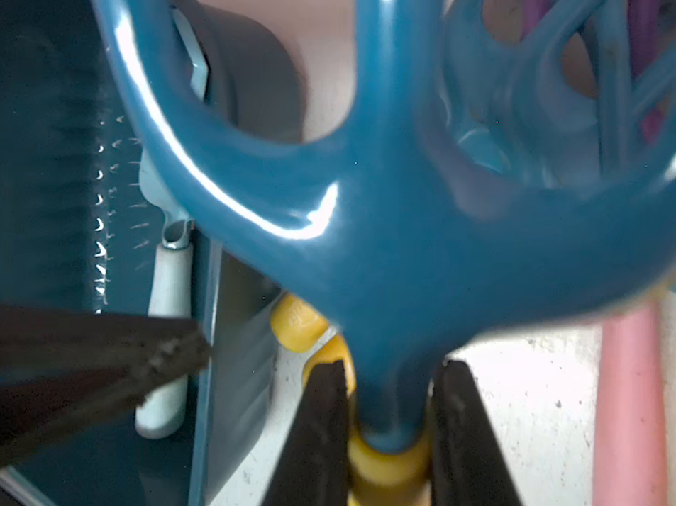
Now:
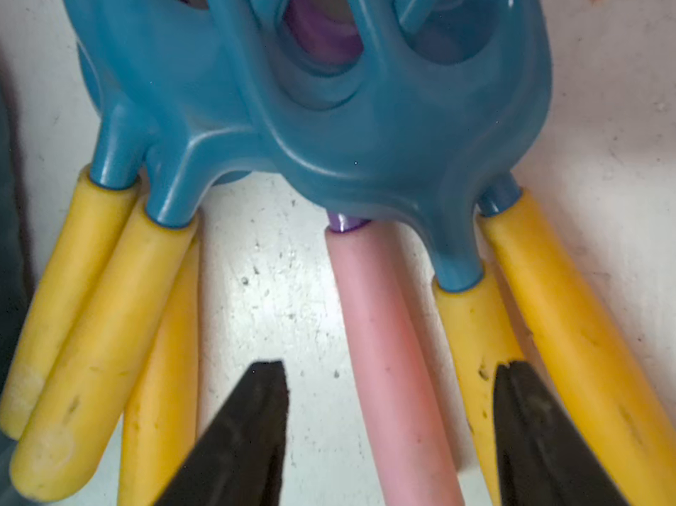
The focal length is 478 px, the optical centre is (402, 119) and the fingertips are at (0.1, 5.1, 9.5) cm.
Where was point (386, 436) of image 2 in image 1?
[621, 476]
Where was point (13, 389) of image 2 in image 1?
[290, 310]
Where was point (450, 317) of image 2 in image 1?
out of view
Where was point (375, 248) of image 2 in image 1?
[650, 314]
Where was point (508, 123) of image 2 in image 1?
out of view
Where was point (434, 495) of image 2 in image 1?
out of view
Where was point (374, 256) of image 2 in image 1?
[648, 320]
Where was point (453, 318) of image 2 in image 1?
out of view
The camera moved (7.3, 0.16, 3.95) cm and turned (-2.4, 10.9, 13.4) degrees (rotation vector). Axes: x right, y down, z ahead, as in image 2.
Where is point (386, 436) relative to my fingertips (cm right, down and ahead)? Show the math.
In image 1: (621, 476)
Lens distortion: small
Corrected for the turn = (621, 476) rotated by (2.4, -10.9, -13.4) degrees = (580, 377)
Disparity in x = 580 - 386 = 194 px
Pixels from centre = 580 - 402 = 178 px
Depth = (focal length * move right - pixels from centre * move ahead) / disparity = (478 * 7.3 - 178 * 3.95) / 194 = (3489.4 - 703.1) / 194 = 2786.3 / 194 = 14.4 cm
Right of the camera: about -0.5 cm
Down from the camera: about 8.9 cm
From the fingertips = (right, down, depth) - fingertips = (-0.5, 8.9, 14.4) - (0.1, 5.1, 9.5) = (-0.6, 3.8, 4.9) cm
Would closing now pinch that exact spot? no
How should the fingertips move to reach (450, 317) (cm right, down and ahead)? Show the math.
In image 1: out of view, so can't triangulate
Estimated depth: about 12.7 cm
Right of the camera: about 1.3 cm
Down from the camera: about 4.9 cm
From the fingertips = (right, down, depth) - fingertips = (1.3, 4.9, 12.7) - (0.1, 5.1, 9.5) = (1.2, -0.2, 3.2) cm
Would closing now pinch that exact spot? no
